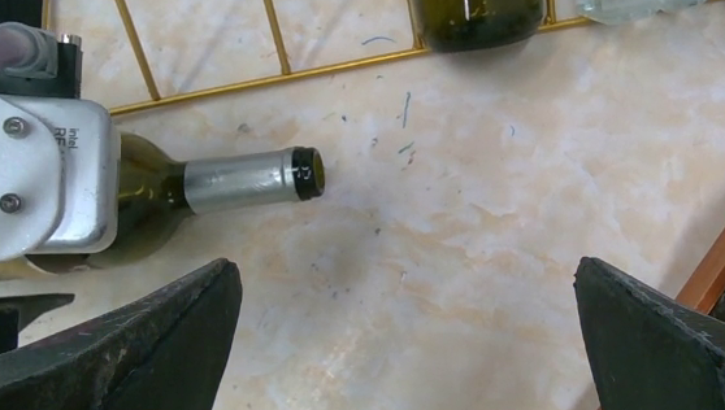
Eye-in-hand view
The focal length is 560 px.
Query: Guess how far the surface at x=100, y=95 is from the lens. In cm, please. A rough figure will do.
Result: approx. 39 cm
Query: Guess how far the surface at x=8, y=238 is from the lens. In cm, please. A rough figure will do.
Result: approx. 15 cm
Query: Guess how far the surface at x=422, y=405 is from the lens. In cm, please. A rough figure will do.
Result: approx. 29 cm
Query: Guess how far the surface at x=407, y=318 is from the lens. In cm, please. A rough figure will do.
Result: approx. 31 cm
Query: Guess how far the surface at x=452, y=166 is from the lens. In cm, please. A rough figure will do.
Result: approx. 33 cm
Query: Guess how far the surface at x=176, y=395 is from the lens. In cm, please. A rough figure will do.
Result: approx. 11 cm
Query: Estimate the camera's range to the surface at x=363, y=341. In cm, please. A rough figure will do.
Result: approx. 31 cm
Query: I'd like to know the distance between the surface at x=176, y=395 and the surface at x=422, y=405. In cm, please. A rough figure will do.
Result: approx. 20 cm
